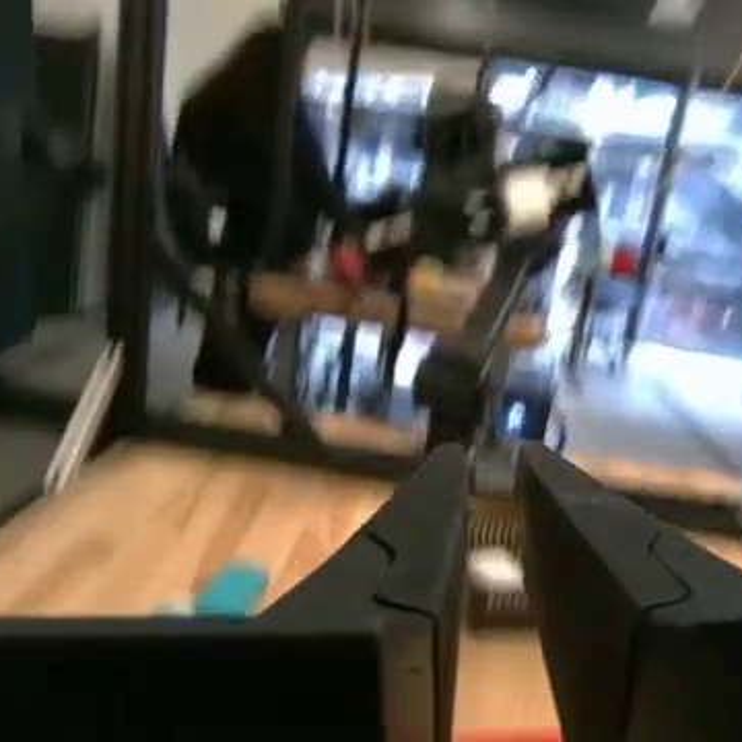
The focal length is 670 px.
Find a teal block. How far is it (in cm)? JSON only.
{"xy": [229, 598], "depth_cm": 49.1}
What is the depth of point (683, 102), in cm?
386.8
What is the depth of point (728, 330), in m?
4.248
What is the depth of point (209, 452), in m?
0.753
